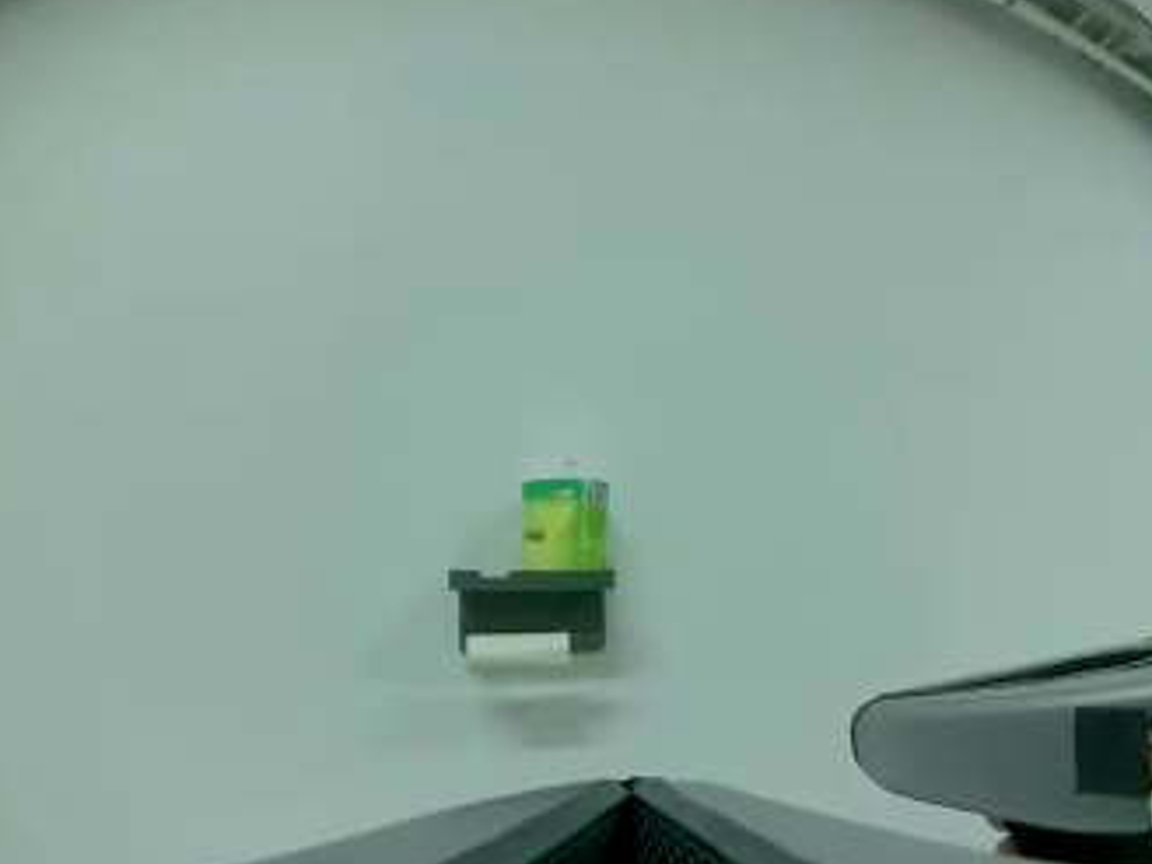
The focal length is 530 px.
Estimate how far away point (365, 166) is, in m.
0.61
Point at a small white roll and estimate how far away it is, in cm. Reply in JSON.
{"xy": [516, 648], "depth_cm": 50.5}
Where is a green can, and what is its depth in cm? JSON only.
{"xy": [561, 522], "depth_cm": 53.0}
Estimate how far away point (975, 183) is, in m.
0.81
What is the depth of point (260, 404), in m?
0.56
